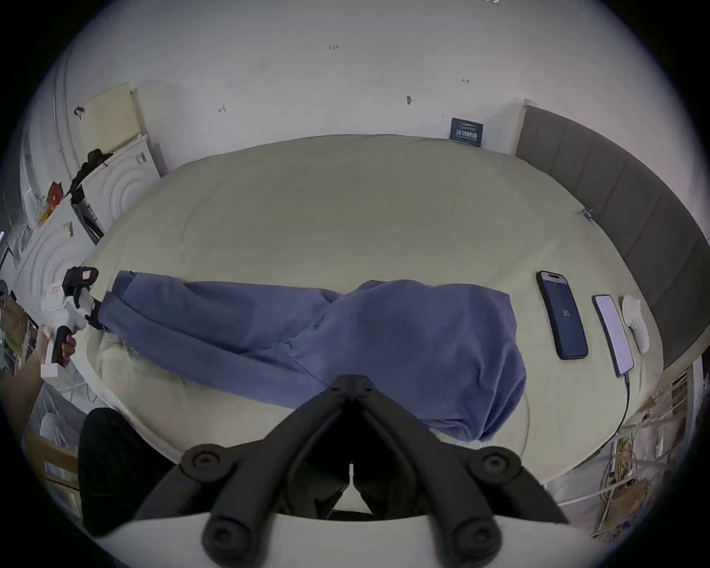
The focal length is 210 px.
1. Work out how far the surface at (473, 170) is from the camera's viewpoint.
A: 50.0 centimetres B: 160.2 centimetres C: 286.8 centimetres D: 89.5 centimetres
A
2. Which is the more distant of the surface at (388, 150) and the surface at (297, 359)?
A: the surface at (388, 150) B: the surface at (297, 359)
A
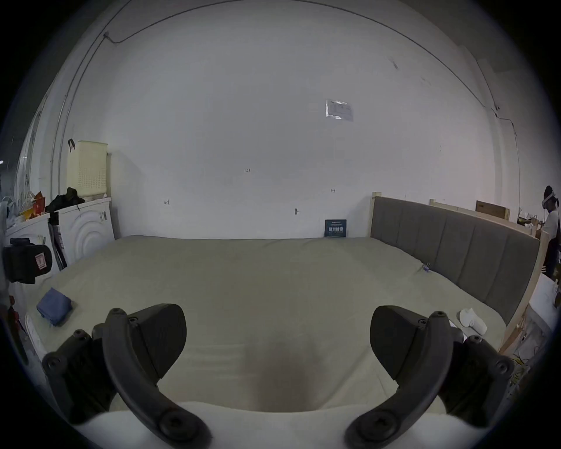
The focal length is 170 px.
3. Work out how far the surface at (374, 233) is from the camera's viewpoint.
A: 221.1 centimetres B: 108.5 centimetres
B
4. Which is the more distant of the surface at (302, 284) and the surface at (337, 146)?
A: the surface at (302, 284) B: the surface at (337, 146)
B
